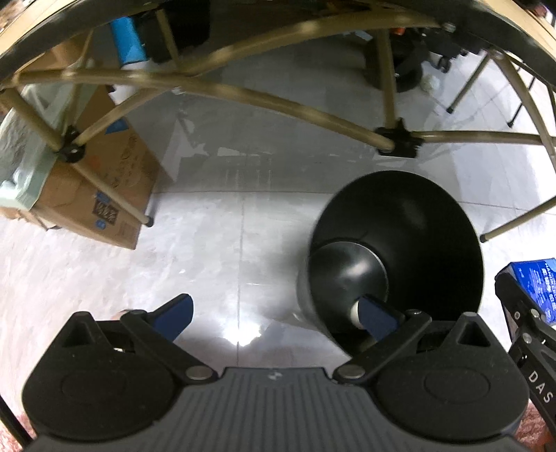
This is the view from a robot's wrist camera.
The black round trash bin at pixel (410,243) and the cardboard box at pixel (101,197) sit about 53 cm from each other.
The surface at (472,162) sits 59 cm from the camera.
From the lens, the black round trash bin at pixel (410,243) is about 38 cm away.
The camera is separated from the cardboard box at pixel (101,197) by 38 cm.
